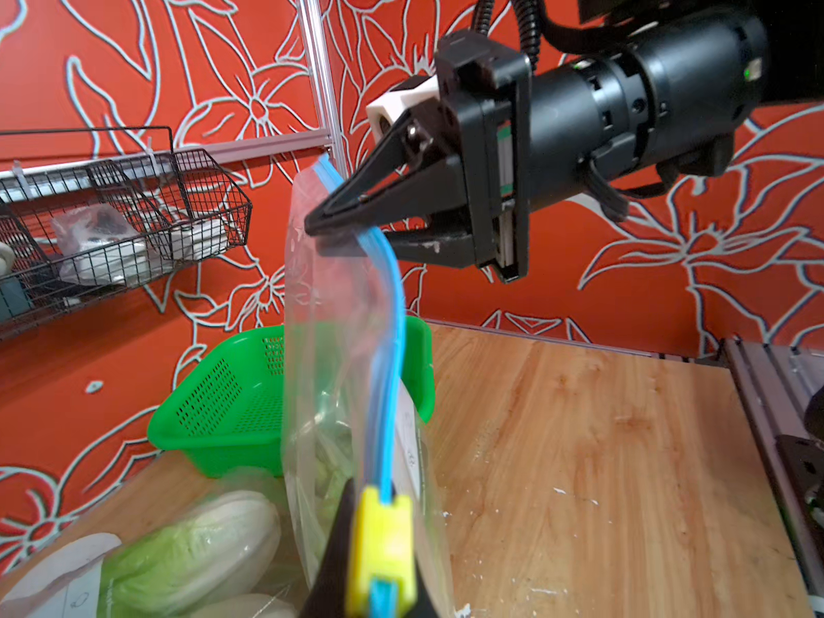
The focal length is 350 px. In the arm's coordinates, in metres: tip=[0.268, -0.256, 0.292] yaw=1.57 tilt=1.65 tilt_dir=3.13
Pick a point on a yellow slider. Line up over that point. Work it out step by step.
Yellow slider: at (382, 539)
Going straight down, the gripper lands at: (374, 494)
Gap right in the picture ~ 0.004 m
Gap up in the picture ~ -0.022 m
Picture right, in the arm's axes = (cos(yaw), sin(yaw)) = (cos(1.57), sin(1.57)) = (0.001, 1.000)
Picture up, in the arm's axes = (-sin(yaw), cos(yaw)) = (-1.000, 0.001)
Move = gap right * picture right + gap up * picture up = 0.004 * (0.001, 1.000) + (-0.022) * (-1.000, 0.001) = (0.022, 0.004) m
New position = tip + move = (0.268, -0.256) + (0.022, 0.004) = (0.290, -0.252) m
Length of the move = sqrt(0.022**2 + 0.004**2) = 0.022 m
Lined up to begin with (within 0.02 m)? 0.022 >= 0.02, so no
